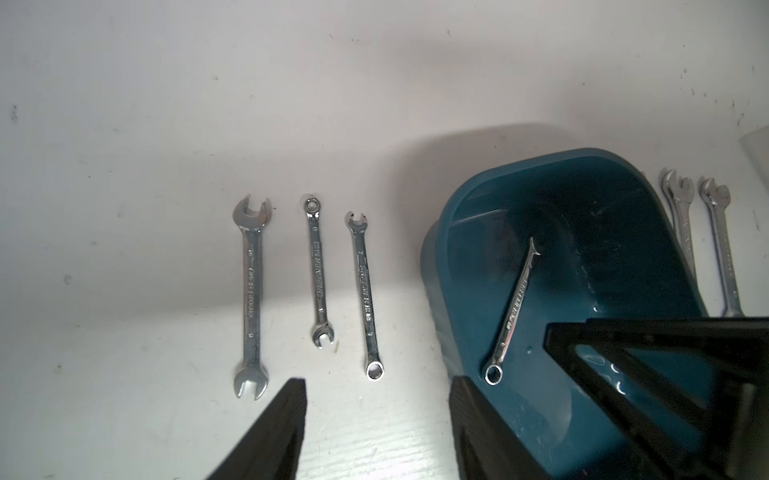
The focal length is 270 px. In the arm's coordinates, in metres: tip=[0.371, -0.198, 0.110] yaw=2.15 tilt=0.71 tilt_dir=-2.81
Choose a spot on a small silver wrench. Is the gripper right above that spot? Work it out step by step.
Small silver wrench: pixel (492, 369)
Where the gripper would land: (352, 343)
Offset right in the image ≈ 0.103 m
Offset up in the image ≈ -0.020 m
Image right, in the arm's axes = (cos(yaw), sin(yaw)) = (cos(2.15), sin(2.15)) = (-0.547, 0.837)
Image up, in the arm's axes = (-sin(yaw), cos(yaw)) = (-0.837, -0.547)
Move = offset right × image right + offset up × image up = 0.103 × (-0.547, 0.837) + (-0.020) × (-0.837, -0.547) = (-0.040, 0.097) m
New position = tip + move = (0.371, -0.198) + (-0.040, 0.097) = (0.331, -0.101) m
Distance to move = √((-0.040)² + 0.097²) = 0.105 m
Lined up (within 0.02 m)? 0.105 ≥ 0.02, so no
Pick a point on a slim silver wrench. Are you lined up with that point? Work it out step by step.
Slim silver wrench: pixel (321, 329)
Where the gripper would land: (352, 343)
Offset right in the image ≈ -0.022 m
Offset up in the image ≈ 0.010 m
Image right, in the arm's axes = (cos(yaw), sin(yaw)) = (cos(2.15), sin(2.15)) = (-0.547, 0.837)
Image up, in the arm's axes = (-sin(yaw), cos(yaw)) = (-0.837, -0.547)
Move = offset right × image right + offset up × image up = -0.022 × (-0.547, 0.837) + 0.010 × (-0.837, -0.547) = (0.004, -0.024) m
New position = tip + move = (0.371, -0.198) + (0.004, -0.024) = (0.375, -0.222) m
Distance to move = √(0.004² + (-0.024)²) = 0.024 m
Lined up (within 0.02 m)? 0.024 ≥ 0.02, so no
